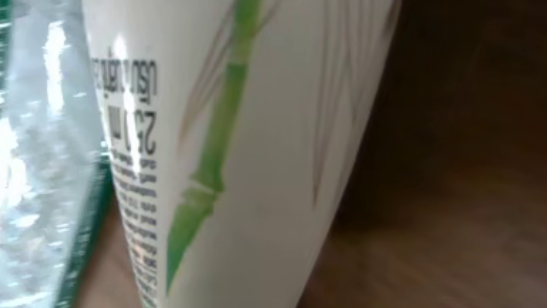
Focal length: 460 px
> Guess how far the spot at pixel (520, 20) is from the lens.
~85 millimetres
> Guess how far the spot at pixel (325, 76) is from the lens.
~60 millimetres
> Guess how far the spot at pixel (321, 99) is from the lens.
~61 millimetres
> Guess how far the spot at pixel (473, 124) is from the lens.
~92 millimetres
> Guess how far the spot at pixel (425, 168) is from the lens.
~97 millimetres
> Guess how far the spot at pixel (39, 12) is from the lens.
~126 millimetres
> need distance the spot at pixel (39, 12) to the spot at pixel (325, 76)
~102 millimetres
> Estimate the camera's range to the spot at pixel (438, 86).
~93 millimetres
